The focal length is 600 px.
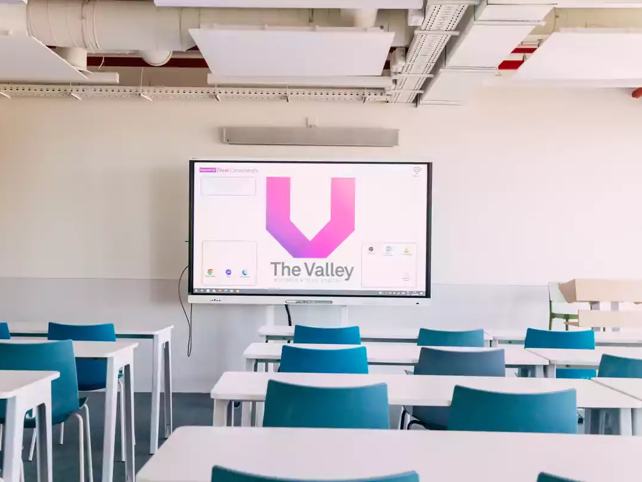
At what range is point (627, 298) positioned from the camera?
5.27 m

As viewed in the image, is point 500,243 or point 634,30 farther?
point 500,243

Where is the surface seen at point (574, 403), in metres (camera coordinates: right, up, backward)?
(0.80, -0.51, -1.92)

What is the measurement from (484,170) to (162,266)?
3217 millimetres

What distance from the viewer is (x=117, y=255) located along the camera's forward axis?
5.73 metres

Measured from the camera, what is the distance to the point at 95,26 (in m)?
3.90

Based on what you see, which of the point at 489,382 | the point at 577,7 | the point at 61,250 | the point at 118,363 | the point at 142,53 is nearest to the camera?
the point at 489,382

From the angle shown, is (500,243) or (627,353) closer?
(627,353)

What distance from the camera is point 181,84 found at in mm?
5960

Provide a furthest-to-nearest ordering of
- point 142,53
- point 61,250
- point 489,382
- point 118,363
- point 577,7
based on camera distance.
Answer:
point 61,250 > point 142,53 > point 577,7 > point 118,363 > point 489,382

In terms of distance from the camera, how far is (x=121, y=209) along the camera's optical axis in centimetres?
572

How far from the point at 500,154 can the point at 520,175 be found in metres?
0.27

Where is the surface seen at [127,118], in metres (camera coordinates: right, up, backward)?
(-1.87, 1.17, -5.77)

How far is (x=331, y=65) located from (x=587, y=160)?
291cm

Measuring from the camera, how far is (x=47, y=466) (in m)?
2.45

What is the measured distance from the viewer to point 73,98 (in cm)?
575

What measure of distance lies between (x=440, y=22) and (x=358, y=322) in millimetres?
2975

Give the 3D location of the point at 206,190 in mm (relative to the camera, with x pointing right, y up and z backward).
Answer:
(-1045, 457, -5450)

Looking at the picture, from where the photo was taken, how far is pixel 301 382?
2.33 meters

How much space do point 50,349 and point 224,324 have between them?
2.98 m

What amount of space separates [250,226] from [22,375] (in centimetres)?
327

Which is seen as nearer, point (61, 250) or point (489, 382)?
point (489, 382)

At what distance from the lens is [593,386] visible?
7.72ft
